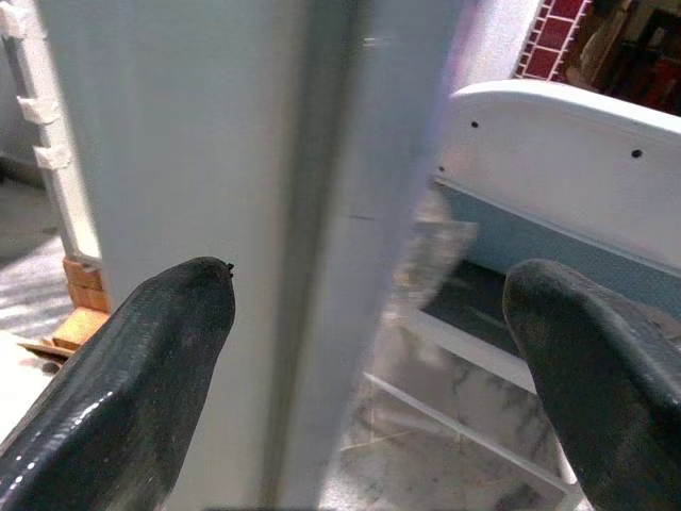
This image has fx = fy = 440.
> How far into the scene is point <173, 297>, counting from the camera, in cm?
7 centimetres, roughly.
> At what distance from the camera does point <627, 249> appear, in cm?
About 51 centimetres.
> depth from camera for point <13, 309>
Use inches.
Estimated at 39 inches.
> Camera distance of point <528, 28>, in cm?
82 centimetres, roughly.
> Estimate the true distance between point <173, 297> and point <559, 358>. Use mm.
Straight line: 71 millimetres.
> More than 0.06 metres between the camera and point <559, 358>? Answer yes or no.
Yes.
